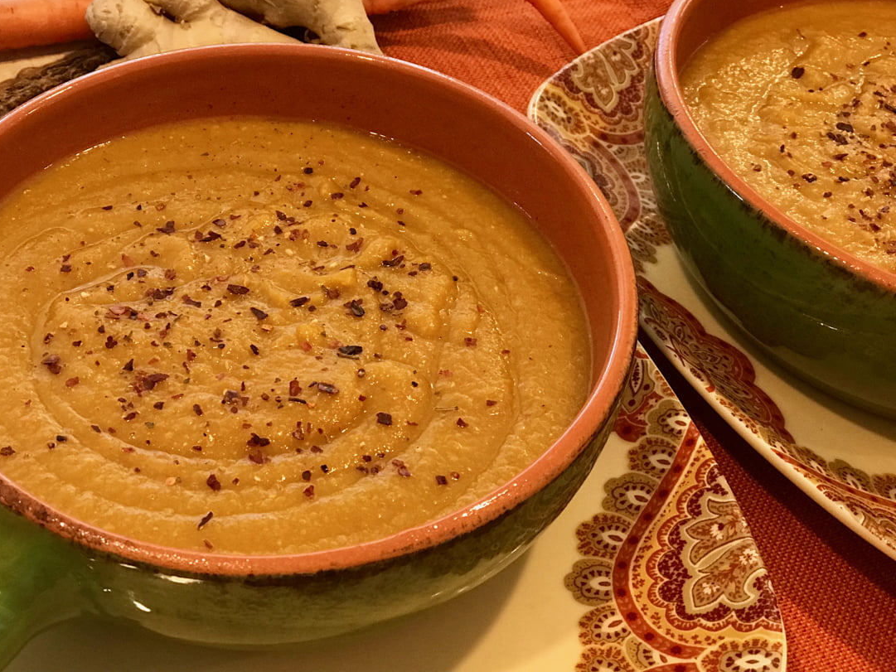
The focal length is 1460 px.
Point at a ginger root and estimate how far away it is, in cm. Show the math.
Location: (164, 32)
Endpoints: (85, 16), (297, 41)
Size in pixels = sqrt((297 - 85)^2 + (41 - 16)^2) = 213 px
Real size: about 6.4 cm
Depth = focal length * real size / size in pixels = 1460 * 6.4 / 213 = 43.9 cm
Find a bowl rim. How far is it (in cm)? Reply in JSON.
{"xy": [263, 563], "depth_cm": 25.6}
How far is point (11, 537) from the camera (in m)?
0.260
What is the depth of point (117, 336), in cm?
31.1
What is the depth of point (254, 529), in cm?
27.8
